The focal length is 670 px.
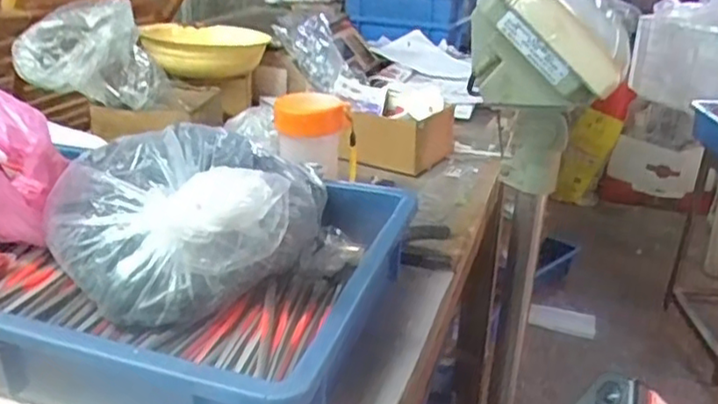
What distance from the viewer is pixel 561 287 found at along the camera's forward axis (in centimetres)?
183.0

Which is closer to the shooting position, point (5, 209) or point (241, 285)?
point (241, 285)

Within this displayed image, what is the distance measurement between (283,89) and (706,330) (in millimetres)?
1233

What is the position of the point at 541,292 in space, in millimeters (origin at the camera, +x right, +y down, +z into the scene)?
(485, 240, 1780)

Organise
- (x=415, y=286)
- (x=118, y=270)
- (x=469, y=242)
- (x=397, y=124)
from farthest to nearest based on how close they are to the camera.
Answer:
(x=397, y=124) → (x=469, y=242) → (x=415, y=286) → (x=118, y=270)

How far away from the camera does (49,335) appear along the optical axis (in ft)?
1.35

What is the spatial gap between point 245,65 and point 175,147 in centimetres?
54.7

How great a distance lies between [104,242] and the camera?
17.45 inches

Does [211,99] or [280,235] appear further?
[211,99]

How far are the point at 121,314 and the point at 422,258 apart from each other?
0.30 metres

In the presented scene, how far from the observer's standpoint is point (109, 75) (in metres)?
0.88

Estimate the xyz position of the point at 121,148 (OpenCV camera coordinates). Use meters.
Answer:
(-0.192, -0.043, 0.540)

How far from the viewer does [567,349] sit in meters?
1.59

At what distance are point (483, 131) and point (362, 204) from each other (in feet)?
1.39

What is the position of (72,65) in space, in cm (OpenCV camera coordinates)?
(-34.8, -16.6, 81.2)

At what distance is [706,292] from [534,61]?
4.445 feet

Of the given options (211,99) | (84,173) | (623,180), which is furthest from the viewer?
(623,180)

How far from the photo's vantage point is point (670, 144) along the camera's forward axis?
7.136ft

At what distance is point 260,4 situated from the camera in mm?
1596

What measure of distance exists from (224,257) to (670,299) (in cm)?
150.2

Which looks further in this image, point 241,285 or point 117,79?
point 117,79

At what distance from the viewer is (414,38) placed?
1471 mm

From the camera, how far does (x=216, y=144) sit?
51.2cm
